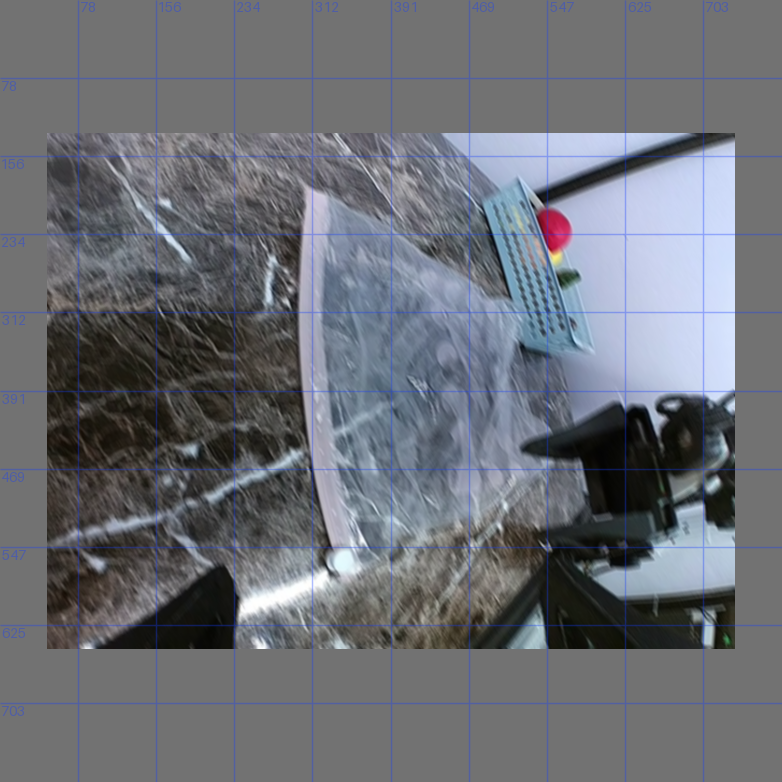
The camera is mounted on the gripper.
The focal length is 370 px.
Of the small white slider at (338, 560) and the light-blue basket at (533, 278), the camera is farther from the light-blue basket.
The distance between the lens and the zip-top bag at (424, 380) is 31 cm.
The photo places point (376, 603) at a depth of 22 cm.
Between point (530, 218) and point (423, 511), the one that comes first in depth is point (423, 511).
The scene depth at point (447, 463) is 31 cm.
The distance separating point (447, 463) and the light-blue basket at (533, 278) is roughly 35 cm.
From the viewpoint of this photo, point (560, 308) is 48 cm away.
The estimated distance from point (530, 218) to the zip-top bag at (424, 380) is 37 cm.
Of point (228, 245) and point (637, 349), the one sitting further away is point (637, 349).
